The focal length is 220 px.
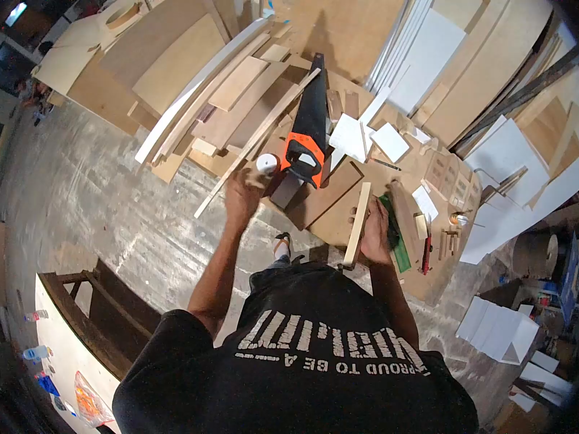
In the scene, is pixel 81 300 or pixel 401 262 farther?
pixel 81 300

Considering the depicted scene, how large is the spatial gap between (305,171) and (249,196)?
20.7 centimetres

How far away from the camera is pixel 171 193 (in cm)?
151.7

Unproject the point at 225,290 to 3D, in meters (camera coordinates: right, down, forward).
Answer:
(-0.128, 0.150, 0.423)

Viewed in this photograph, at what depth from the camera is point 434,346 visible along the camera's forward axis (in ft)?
4.42

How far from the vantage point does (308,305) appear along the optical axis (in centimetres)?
32.3

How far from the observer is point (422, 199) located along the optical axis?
648mm

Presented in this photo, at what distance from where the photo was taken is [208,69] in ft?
1.95

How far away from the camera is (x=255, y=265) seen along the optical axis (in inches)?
56.92

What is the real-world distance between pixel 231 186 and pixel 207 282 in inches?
8.67

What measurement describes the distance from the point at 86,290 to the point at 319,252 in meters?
2.17

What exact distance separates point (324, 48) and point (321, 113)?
74.1 centimetres

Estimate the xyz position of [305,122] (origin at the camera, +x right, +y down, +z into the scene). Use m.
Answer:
(0.049, -0.280, 0.620)

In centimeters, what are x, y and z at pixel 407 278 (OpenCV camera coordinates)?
(38.8, 20.3, 64.2)

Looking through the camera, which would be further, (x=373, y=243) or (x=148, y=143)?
(x=148, y=143)

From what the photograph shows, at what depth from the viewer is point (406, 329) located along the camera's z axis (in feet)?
1.11

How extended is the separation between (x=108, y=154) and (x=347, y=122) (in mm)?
2109

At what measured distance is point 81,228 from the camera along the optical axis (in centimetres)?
153.5

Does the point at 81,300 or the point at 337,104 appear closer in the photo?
the point at 337,104

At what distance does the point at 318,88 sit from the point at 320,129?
163 mm

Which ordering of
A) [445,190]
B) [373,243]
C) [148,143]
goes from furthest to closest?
[445,190] > [148,143] > [373,243]

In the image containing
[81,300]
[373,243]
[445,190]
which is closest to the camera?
[373,243]

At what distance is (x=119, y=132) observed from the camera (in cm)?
154.0
